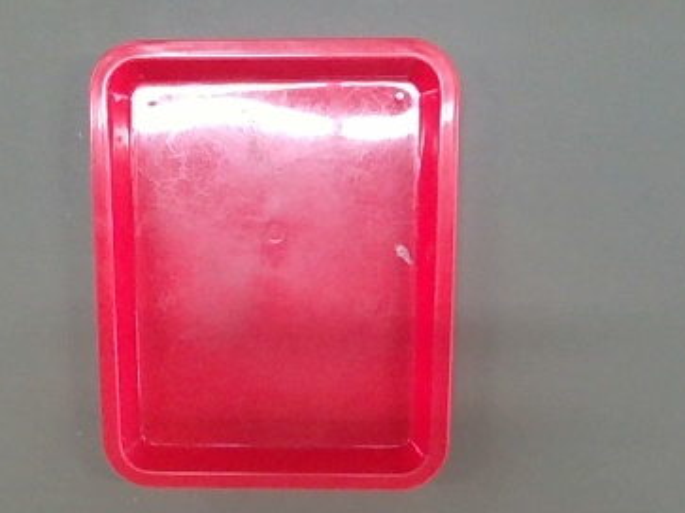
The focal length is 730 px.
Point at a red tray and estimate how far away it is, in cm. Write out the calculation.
Position in the image: (276, 178)
Edge pixels: (274, 42), (274, 485)
Size in the image = 485 − 42 = 443 px
Physical size ≈ 32.8 cm
Depth = focal length × physical size ÷ size in the image = 730 × 32.8 ÷ 443 = 54.0 cm
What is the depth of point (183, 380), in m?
0.58
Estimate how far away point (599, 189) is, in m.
0.55
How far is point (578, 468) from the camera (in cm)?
58.1
